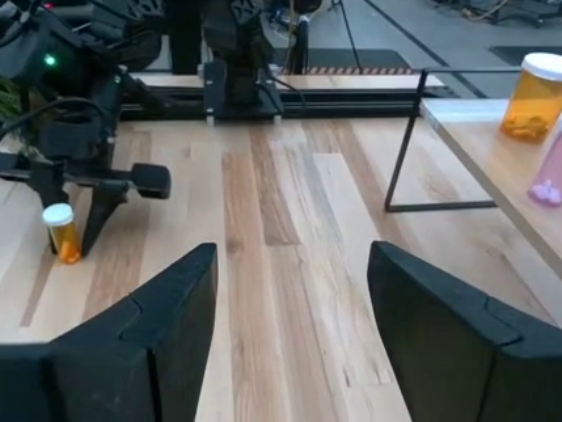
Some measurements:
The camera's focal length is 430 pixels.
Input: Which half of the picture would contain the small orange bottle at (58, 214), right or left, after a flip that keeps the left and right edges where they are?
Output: left
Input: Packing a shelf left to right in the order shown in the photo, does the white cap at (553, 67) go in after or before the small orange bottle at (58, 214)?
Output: after
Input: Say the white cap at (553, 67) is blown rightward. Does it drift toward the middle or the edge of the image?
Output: the edge
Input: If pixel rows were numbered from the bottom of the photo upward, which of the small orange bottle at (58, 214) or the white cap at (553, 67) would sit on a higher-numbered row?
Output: the white cap
